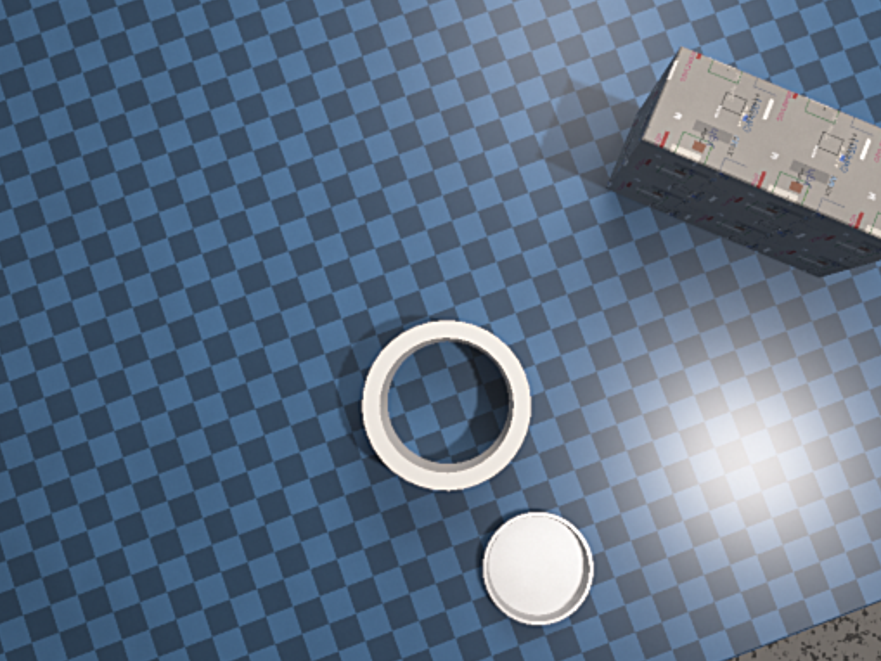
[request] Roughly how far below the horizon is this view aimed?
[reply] ~86°
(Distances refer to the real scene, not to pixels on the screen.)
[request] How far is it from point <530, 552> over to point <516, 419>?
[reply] ~9.5 cm
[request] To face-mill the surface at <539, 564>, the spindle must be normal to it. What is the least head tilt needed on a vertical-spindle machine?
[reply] ~0°
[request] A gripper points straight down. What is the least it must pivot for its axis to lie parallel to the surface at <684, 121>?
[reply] ~90°
